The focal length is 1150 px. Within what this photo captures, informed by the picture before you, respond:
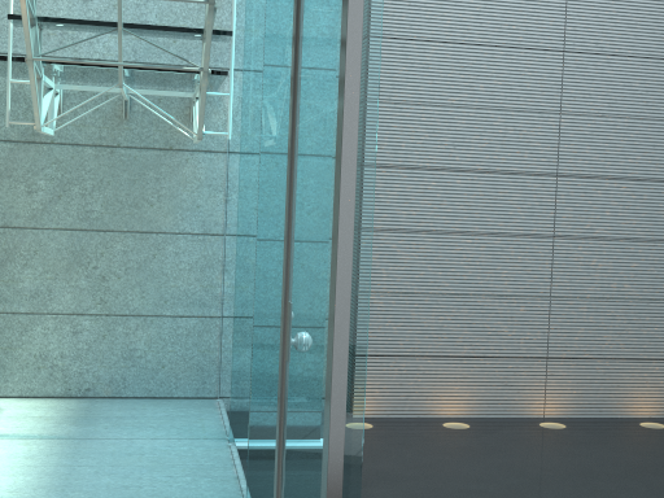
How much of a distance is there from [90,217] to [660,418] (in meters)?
3.07

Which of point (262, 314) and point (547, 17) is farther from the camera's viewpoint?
point (547, 17)

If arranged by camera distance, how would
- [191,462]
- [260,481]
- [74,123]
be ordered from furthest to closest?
[74,123], [191,462], [260,481]

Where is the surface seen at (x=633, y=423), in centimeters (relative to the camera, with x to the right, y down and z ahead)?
(153, 89, 575)

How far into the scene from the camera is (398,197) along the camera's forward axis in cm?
562

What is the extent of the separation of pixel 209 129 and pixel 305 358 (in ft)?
10.9

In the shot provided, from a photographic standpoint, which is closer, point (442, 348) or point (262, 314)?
point (262, 314)

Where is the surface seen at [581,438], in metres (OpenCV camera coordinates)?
(1.18, 0.90, 5.35)

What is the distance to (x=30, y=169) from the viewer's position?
5.53 metres

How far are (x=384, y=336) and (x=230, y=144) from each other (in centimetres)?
120

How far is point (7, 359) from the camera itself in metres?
5.57

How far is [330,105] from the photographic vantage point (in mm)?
2221

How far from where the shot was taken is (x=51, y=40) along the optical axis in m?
5.50

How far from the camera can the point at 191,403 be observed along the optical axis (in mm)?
5583

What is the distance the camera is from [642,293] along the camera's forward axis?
584 centimetres

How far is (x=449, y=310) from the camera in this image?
5692 millimetres

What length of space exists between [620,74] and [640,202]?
2.18ft

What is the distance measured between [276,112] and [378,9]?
75 cm

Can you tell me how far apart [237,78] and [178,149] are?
75 cm

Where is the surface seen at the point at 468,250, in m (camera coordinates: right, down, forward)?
(0.68, 0.01, 5.70)

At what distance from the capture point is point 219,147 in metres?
5.65

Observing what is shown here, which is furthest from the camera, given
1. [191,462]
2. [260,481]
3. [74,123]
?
[74,123]
